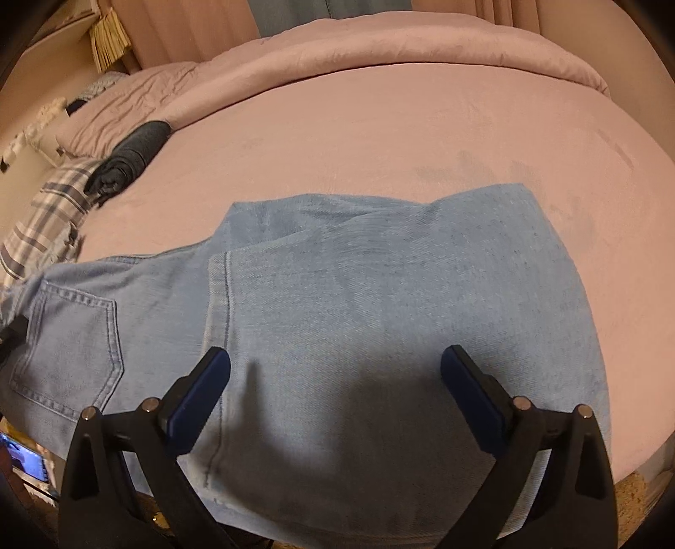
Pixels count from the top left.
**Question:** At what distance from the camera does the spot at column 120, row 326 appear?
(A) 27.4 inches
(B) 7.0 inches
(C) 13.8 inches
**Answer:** (B)

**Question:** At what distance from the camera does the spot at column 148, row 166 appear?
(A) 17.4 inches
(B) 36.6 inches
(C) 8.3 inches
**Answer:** (A)

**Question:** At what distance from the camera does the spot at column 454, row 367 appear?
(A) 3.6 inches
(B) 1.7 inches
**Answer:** (A)

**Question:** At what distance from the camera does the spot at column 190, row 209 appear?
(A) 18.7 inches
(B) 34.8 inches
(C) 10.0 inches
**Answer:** (C)

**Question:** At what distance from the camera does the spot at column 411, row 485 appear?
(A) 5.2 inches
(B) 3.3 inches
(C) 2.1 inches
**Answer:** (B)

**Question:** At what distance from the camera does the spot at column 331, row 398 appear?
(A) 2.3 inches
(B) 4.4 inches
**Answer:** (B)

